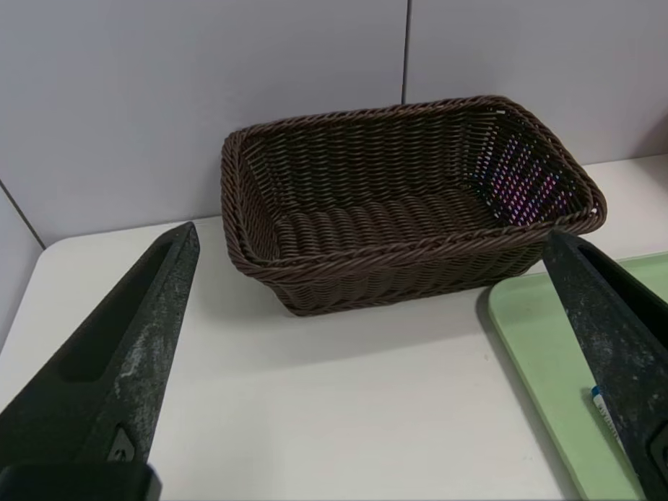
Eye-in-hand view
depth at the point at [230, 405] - 0.36 m
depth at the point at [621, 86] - 0.50 m
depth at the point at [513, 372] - 0.37 m
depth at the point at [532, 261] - 0.41 m
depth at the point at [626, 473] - 0.31 m
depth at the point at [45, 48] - 0.38 m
